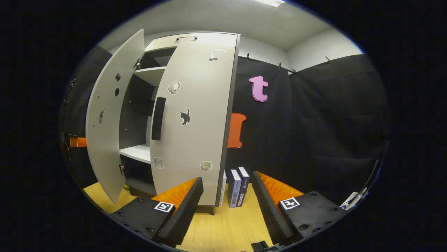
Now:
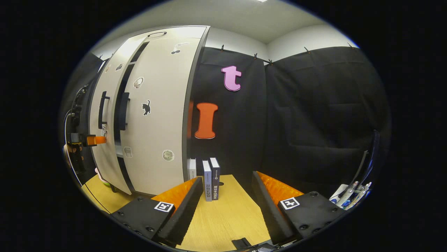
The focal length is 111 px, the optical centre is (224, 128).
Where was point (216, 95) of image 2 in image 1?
[244, 105]
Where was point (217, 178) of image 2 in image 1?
[246, 186]
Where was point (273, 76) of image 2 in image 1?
[297, 87]
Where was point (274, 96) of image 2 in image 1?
[299, 107]
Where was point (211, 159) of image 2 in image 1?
[240, 168]
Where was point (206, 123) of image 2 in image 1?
[235, 132]
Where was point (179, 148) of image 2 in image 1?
[218, 159]
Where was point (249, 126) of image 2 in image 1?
[275, 137]
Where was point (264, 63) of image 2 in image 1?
[289, 72]
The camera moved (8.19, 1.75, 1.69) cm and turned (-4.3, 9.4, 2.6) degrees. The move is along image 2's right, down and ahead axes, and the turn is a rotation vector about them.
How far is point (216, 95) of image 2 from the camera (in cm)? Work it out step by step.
In image 1: (244, 105)
Lens distortion: too large to triangulate
Estimated depth: about 90.9 cm
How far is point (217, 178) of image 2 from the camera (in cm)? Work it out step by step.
In image 1: (246, 186)
Lens distortion: too large to triangulate
Estimated depth: about 55.0 cm
